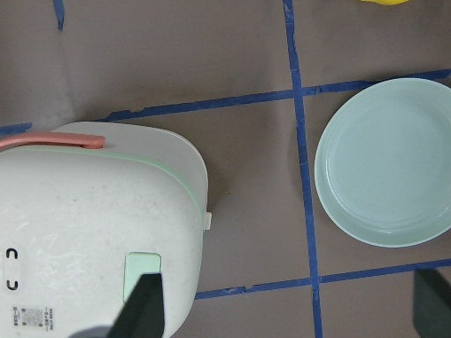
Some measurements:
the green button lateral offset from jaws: 9.7 cm to the left
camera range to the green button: 30.1 cm
